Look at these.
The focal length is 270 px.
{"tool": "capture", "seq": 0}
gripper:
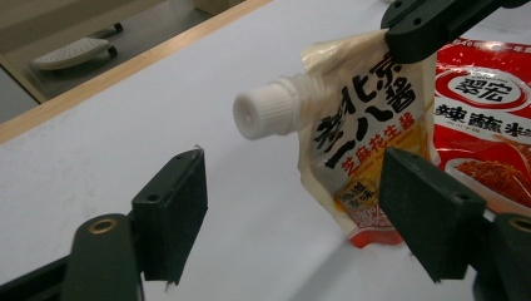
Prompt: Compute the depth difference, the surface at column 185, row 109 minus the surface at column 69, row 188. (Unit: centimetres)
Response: ~5.6 cm.

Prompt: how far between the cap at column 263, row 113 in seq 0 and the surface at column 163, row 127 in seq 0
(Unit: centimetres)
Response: ~24.5 cm.

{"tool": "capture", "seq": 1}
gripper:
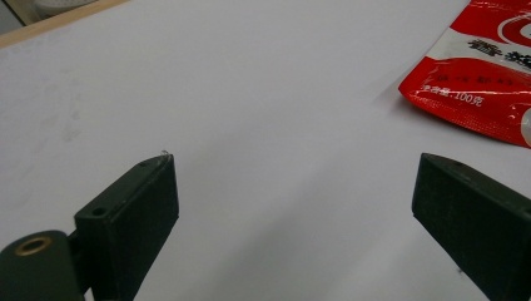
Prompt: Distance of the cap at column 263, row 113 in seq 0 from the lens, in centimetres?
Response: ~9.6 cm.

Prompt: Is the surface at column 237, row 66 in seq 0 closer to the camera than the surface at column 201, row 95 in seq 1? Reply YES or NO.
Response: NO.

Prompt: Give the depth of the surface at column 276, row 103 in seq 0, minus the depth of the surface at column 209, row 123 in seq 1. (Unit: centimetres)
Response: -10.6 cm.

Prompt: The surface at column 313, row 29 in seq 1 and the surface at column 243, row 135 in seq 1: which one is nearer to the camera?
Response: The surface at column 243, row 135 in seq 1.

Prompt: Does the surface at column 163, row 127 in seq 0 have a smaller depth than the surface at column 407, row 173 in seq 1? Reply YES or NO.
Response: NO.

